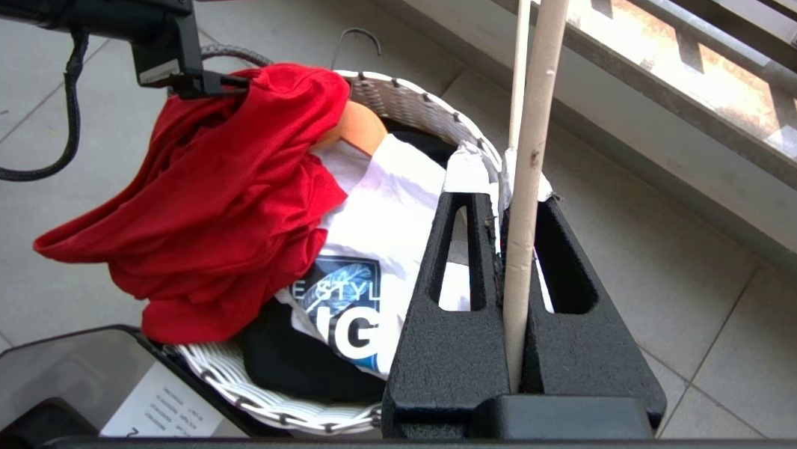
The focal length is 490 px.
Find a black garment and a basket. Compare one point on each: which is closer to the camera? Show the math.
Black garment: at (294, 367), depth ≈ 45.9 cm
Basket: at (394, 98), depth ≈ 53.8 cm
Comparison: 45.9 < 53.8
Answer: black garment
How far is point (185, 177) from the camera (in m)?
0.408
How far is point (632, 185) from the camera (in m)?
0.820
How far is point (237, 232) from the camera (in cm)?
41.0
